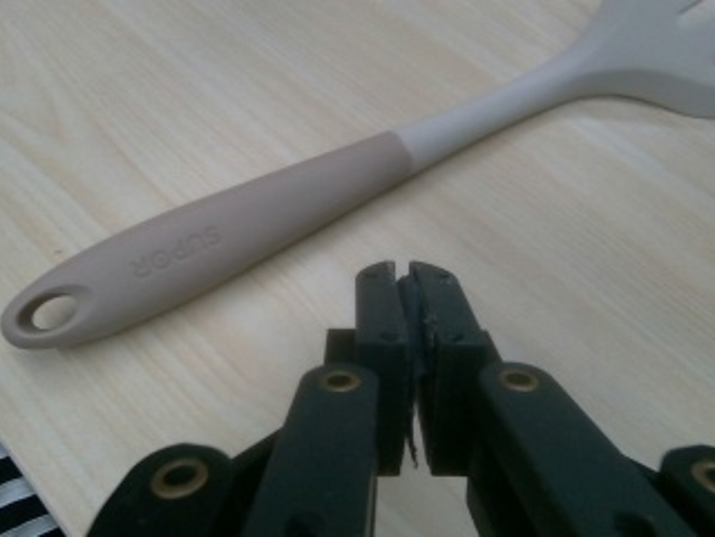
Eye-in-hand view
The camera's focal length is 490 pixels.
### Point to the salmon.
I can't see the salmon here.

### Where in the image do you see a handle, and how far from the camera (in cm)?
(222, 238), 13 centimetres

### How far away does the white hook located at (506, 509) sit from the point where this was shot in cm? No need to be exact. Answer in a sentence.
I can't spot any white hook.

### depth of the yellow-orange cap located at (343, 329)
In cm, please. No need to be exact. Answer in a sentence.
I don't see any yellow-orange cap in this image.

